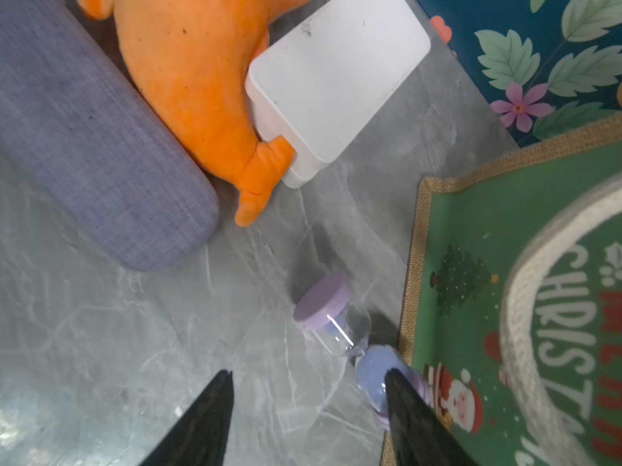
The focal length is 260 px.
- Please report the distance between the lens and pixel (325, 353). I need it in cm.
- Roughly 19.2 cm.
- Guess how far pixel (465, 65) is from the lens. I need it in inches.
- Roughly 12.6 in.
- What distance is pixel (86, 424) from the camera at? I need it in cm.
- Roughly 13.7 cm.
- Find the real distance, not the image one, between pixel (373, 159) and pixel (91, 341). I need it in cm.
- Roughly 22.6 cm.
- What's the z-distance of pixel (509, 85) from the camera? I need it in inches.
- Roughly 12.1 in.
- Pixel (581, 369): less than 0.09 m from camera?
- No.
